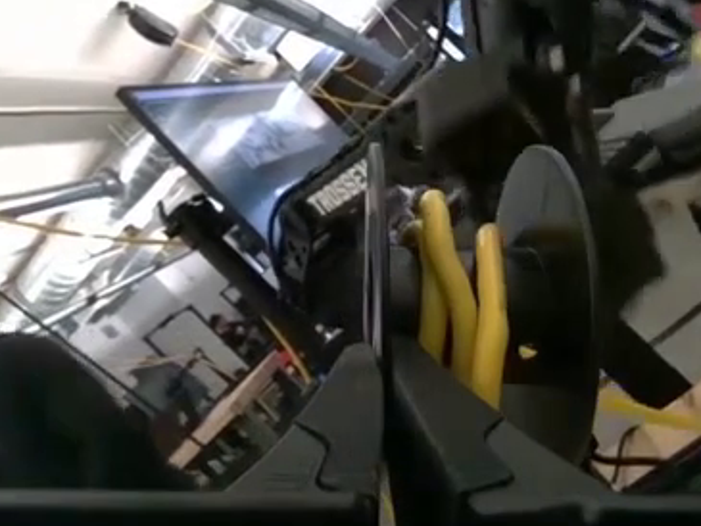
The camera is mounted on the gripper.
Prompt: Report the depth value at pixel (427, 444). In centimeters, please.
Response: 7.2

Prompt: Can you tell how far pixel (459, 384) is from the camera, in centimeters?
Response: 8.4

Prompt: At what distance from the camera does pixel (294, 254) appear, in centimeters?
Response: 54.6

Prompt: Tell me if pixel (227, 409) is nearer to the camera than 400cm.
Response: Yes.

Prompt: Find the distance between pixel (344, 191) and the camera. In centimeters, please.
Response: 48.1

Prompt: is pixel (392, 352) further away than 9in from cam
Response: No.

